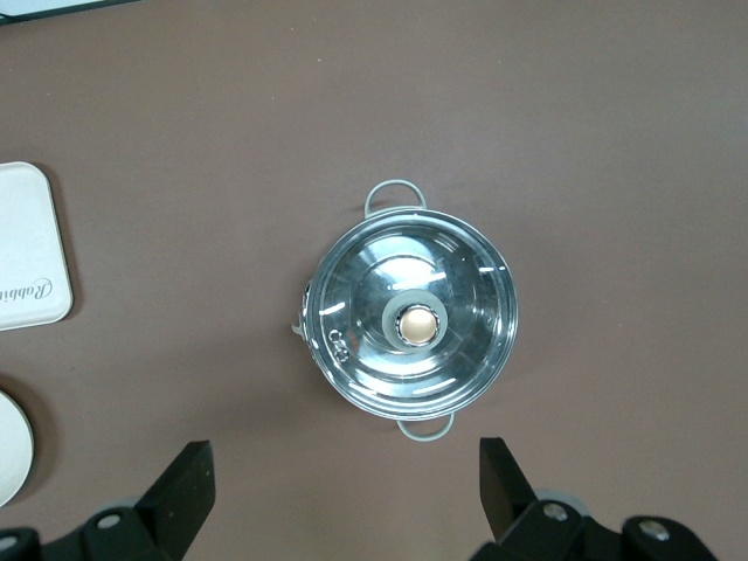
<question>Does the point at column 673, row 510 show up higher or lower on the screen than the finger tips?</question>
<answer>lower</answer>
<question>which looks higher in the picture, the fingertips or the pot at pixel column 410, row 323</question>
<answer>the pot at pixel column 410, row 323</answer>
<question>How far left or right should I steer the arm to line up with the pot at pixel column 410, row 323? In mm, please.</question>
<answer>47 mm right</answer>
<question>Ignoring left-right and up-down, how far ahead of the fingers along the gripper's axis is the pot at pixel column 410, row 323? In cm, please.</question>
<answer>29.1 cm</answer>
